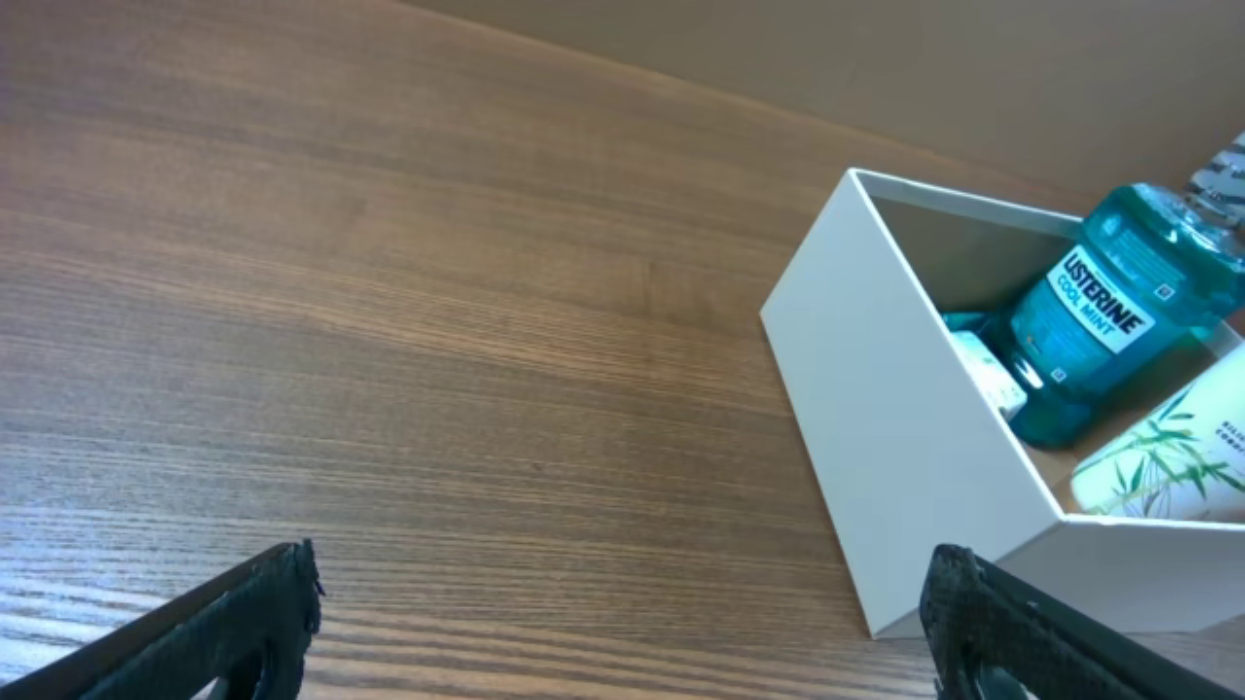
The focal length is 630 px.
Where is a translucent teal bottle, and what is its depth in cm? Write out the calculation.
Pixel: (1148, 280)
Edges: (1082, 224), (1175, 341)
Size in pixels = sqrt((1175 - 1082)^2 + (341 - 224)^2) = 149 px
True size: about 7.1 cm
Distance from the camera = focal length * true size / size in pixels = 630 * 7.1 / 149 = 30.0 cm
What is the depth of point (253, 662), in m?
0.082
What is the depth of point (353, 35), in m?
0.462
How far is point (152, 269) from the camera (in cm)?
27.5
